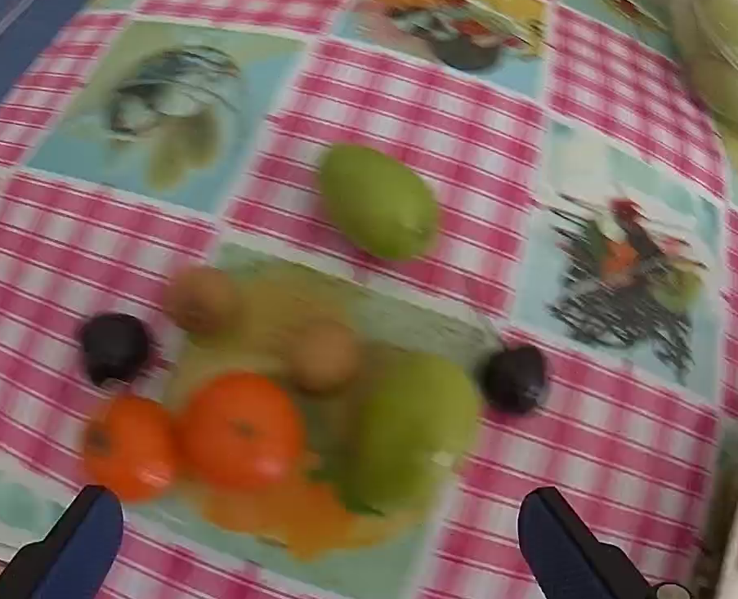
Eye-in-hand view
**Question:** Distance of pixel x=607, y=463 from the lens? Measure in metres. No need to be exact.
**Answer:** approximately 0.19 m

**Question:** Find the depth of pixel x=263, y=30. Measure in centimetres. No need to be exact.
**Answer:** approximately 25 cm

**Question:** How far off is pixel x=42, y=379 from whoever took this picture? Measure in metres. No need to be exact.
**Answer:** approximately 0.17 m

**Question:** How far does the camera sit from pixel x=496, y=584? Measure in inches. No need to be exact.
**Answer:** approximately 6 in

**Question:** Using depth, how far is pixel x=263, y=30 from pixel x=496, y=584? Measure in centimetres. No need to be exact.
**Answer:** approximately 29 cm

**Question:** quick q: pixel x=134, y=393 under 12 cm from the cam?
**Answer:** no

